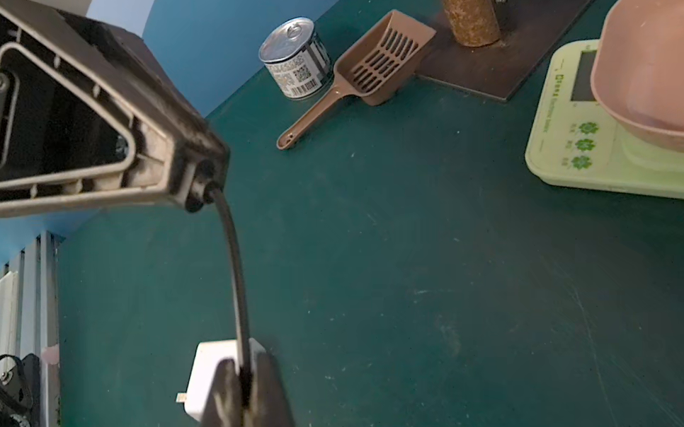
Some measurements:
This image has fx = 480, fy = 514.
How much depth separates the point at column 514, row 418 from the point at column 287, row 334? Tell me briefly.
3.4 in behind.

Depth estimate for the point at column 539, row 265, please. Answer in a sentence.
The point at column 539, row 265 sits about 14.4 in away.

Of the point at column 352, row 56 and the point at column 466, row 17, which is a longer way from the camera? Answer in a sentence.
I think the point at column 352, row 56.

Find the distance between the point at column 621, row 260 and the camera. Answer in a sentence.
It's about 13.8 in away.

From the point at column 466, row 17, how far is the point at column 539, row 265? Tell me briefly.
Best guess: 9.5 in.

